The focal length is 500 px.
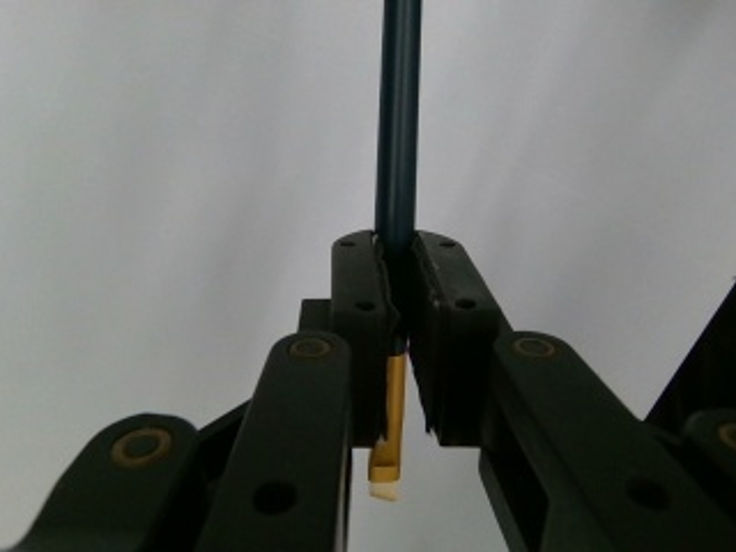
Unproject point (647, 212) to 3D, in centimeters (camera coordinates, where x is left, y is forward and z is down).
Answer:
(-10.9, 19.6, -2.5)

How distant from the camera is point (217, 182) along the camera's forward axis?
0.179 m

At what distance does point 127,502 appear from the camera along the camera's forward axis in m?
0.050

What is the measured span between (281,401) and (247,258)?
130 mm

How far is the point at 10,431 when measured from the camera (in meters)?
0.197

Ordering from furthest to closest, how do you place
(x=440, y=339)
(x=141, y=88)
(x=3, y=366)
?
(x=3, y=366) → (x=141, y=88) → (x=440, y=339)

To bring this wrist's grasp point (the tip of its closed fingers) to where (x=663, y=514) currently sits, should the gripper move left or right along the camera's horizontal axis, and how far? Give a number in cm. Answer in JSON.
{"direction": "right", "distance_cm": 2.5}

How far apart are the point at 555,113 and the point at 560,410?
149 mm

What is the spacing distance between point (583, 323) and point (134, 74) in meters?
0.193

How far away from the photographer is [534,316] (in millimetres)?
203

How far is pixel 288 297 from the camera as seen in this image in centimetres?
19.2

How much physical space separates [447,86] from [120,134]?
0.116m

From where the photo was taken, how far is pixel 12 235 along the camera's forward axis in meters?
0.178

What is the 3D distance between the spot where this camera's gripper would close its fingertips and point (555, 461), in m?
0.060

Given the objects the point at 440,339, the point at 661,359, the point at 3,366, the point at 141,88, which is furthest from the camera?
the point at 661,359

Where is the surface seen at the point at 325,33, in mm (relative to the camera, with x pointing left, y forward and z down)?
(15, 169, -83)

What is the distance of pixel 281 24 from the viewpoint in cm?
16.8

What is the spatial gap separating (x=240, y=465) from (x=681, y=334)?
215 millimetres

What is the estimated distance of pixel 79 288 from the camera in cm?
18.4

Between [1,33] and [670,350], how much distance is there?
277 millimetres

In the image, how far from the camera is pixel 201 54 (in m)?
0.168

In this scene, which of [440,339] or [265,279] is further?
[265,279]

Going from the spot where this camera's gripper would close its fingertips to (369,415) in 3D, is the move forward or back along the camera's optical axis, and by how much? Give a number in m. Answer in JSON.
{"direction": "back", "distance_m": 0.026}

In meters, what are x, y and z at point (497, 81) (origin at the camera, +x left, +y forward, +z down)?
(-0.046, 0.178, -0.069)

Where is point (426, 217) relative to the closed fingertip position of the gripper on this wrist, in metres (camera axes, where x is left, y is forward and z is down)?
(-0.019, 0.081, -0.018)

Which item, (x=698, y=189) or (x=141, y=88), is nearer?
(x=141, y=88)

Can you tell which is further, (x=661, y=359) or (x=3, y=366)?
(x=661, y=359)
